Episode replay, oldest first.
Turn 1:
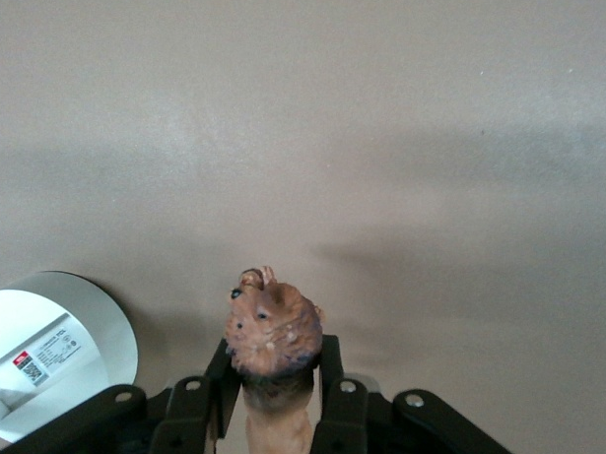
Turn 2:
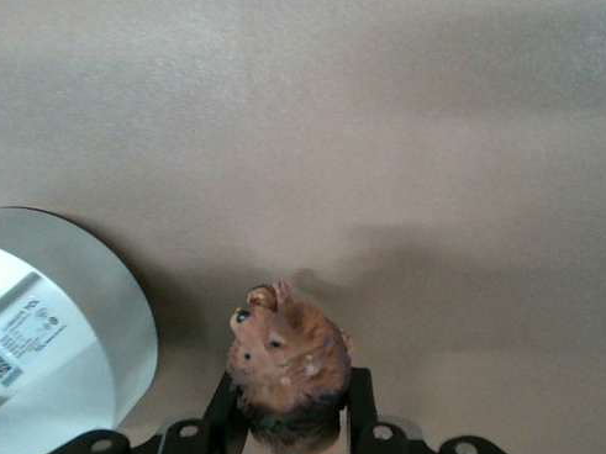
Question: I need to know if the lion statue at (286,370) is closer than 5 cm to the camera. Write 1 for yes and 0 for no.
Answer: 0

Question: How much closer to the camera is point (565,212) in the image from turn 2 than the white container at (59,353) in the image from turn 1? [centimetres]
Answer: 7.7 cm

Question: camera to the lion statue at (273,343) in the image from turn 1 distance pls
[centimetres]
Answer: 11.8 cm

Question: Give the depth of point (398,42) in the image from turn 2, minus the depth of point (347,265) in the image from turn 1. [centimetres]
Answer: -8.4 cm

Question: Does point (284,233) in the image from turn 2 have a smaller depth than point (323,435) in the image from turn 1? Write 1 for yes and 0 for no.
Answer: 0

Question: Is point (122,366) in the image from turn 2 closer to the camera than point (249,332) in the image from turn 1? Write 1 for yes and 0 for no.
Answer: 0

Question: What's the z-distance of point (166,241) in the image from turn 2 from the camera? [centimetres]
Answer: 20.7 cm

